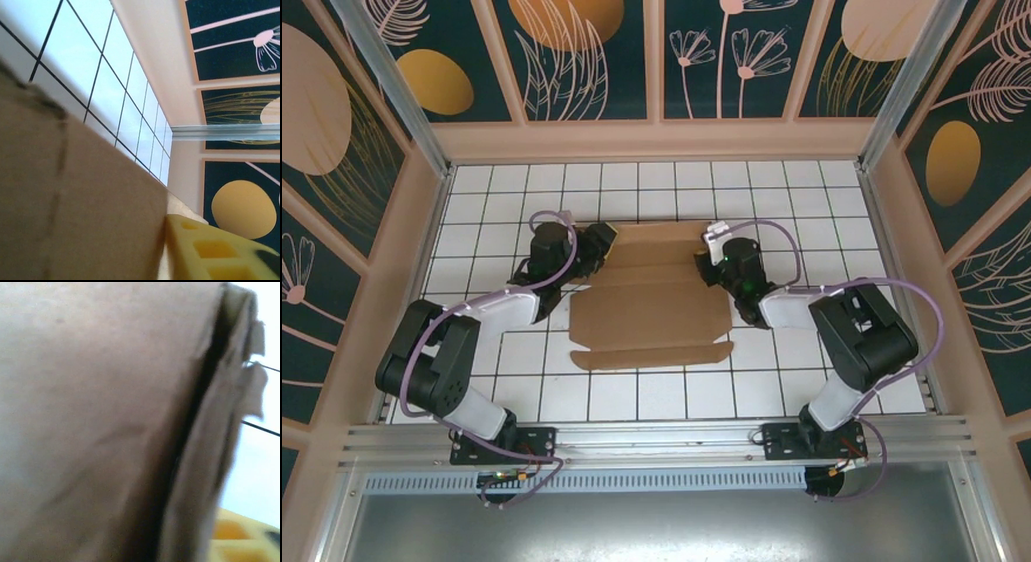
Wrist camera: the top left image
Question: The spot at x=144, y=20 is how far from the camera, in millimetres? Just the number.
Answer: 450

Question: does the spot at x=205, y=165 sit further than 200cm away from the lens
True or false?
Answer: False

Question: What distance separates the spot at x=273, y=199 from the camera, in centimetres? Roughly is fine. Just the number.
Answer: 71

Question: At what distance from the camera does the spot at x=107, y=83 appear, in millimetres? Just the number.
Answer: 373

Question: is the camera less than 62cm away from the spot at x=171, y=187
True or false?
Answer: False

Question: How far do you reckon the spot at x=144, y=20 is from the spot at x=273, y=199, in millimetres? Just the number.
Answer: 623

